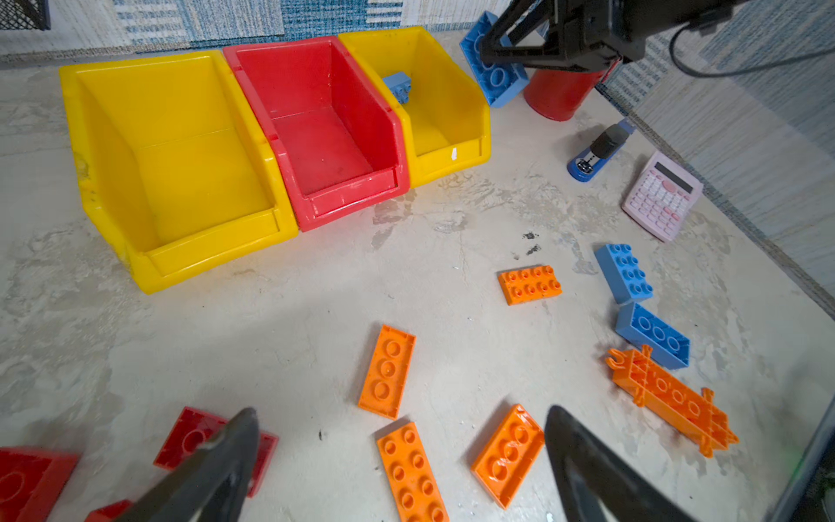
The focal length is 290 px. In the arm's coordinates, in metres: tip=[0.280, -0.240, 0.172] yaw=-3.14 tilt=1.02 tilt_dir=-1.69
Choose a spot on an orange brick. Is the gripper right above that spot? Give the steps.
Orange brick: pixel (381, 397)
Where the gripper would land: (360, 433)
Error right in the image ≈ 0.014 m
Error up in the image ≈ 0.023 m
Image right, in the arm's axes = (cos(yaw), sin(yaw)) = (cos(-3.14), sin(-3.14)) = (-1.000, -0.002)
Image up, in the arm's axes = (-sin(yaw), cos(yaw)) = (0.002, -1.000)
Move = error right · image right + error up · image up = 0.014 · (-1.000, -0.002) + 0.023 · (0.002, -1.000) = (-0.014, -0.023) m
Target = tip + move = (0.280, -0.240) + (-0.014, -0.023) = (0.266, -0.263) m
Length of the move = √((-0.014)² + (-0.023)²) = 0.027 m
Lined up (within 0.02 m)? 0.027 ≥ 0.02, so no
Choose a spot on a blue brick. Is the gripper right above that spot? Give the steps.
Blue brick: pixel (642, 329)
Where the gripper would land: (360, 433)
Error right in the image ≈ 0.280 m
Error up in the image ≈ 0.085 m
Image right, in the arm's axes = (cos(yaw), sin(yaw)) = (cos(-3.14), sin(-3.14)) = (-1.000, -0.002)
Image up, in the arm's axes = (-sin(yaw), cos(yaw)) = (0.002, -1.000)
Move = error right · image right + error up · image up = 0.280 · (-1.000, -0.002) + 0.085 · (0.002, -1.000) = (-0.280, -0.086) m
Target = tip + move = (0.280, -0.240) + (-0.280, -0.086) = (0.000, -0.326) m
Length of the move = √((-0.280)² + (-0.086)²) = 0.293 m
Lined up (within 0.02 m)? 0.293 ≥ 0.02, so no
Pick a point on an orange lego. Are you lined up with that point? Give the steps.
Orange lego: pixel (506, 459)
Where the gripper would land: (360, 433)
Error right in the image ≈ 0.114 m
Error up in the image ≈ -0.017 m
Image right, in the arm's axes = (cos(yaw), sin(yaw)) = (cos(-3.14), sin(-3.14)) = (-1.000, -0.002)
Image up, in the arm's axes = (-sin(yaw), cos(yaw)) = (0.002, -1.000)
Move = error right · image right + error up · image up = 0.114 · (-1.000, -0.002) + (-0.017) · (0.002, -1.000) = (-0.114, 0.017) m
Target = tip + move = (0.280, -0.240) + (-0.114, 0.017) = (0.166, -0.223) m
Length of the move = √((-0.114)² + 0.017²) = 0.115 m
Lined up (within 0.02 m)? 0.115 ≥ 0.02, so no
